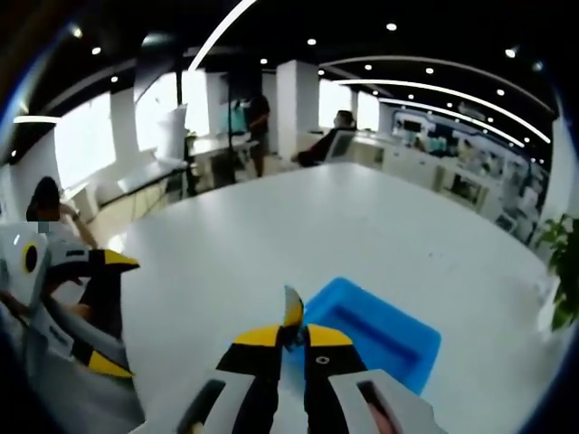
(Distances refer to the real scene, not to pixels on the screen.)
[request] Measure how far pixel [284, 178] and pixel [146, 123] are from each other.
[reply] 12.2 feet.
[request] I'd like to know which is nearer the camera: pixel [173, 288] or pixel [284, 178].
[reply] Pixel [173, 288].
[request] distance camera pixel [146, 123]
[reply] 8.0 feet.
[request] Estimate the camera's range to pixel [229, 95].
[reply] 4.1 feet.
[request] Compute the norm of the vector from pixel [433, 169] to pixel [132, 166].
[reply] 16.4 feet.
